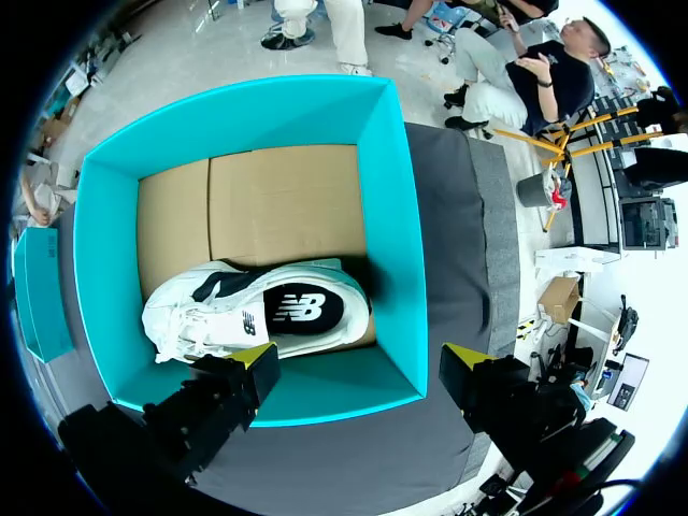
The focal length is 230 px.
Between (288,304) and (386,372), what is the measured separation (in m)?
0.129

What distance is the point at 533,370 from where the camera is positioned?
4.894ft

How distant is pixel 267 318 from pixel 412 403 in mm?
288

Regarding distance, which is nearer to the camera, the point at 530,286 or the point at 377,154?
the point at 377,154

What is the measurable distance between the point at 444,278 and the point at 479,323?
12.1 centimetres

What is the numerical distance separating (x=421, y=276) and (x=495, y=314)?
11.70 inches

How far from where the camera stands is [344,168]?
0.283m

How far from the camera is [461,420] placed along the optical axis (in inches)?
14.67

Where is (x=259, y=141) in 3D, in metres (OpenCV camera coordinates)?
(-0.127, -0.154, 0.231)

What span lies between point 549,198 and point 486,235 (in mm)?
1312

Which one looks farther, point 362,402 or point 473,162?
point 473,162

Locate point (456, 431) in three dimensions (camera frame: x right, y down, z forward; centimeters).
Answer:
(21.4, 37.6, 37.2)

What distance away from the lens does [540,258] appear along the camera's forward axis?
134.3 cm

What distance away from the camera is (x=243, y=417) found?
0.063 m

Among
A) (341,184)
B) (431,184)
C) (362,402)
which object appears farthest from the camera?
(431,184)

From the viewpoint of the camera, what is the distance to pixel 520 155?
131.9 centimetres

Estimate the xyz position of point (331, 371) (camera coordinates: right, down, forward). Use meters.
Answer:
(-0.034, 0.123, 0.238)

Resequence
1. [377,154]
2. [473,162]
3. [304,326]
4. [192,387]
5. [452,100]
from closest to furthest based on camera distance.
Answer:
[192,387]
[377,154]
[304,326]
[473,162]
[452,100]

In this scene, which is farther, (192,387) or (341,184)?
(341,184)

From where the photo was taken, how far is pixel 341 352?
0.289 meters

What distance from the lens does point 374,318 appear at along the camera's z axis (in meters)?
0.299

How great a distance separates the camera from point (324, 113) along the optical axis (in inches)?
7.81

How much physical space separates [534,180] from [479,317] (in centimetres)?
144.0
